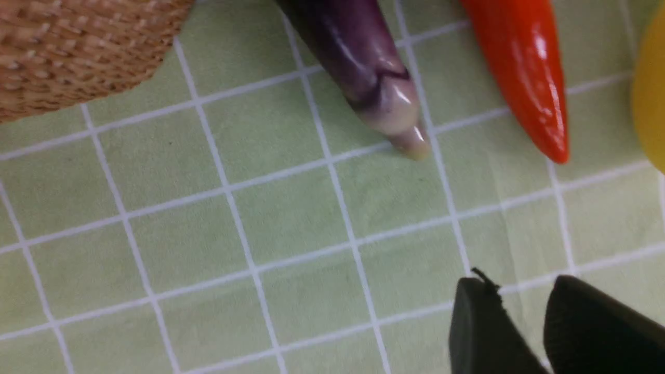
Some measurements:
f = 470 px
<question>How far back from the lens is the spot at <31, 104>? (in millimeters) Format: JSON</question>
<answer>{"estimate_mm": 162}</answer>
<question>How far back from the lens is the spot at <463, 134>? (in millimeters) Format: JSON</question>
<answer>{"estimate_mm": 208}</answer>
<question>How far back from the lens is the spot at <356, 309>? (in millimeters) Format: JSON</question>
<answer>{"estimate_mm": 212}</answer>
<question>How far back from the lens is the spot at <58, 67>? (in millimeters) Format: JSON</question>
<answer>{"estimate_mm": 137}</answer>
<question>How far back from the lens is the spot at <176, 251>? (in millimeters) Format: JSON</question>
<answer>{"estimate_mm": 204}</answer>
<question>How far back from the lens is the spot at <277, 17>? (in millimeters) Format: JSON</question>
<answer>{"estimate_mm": 196}</answer>
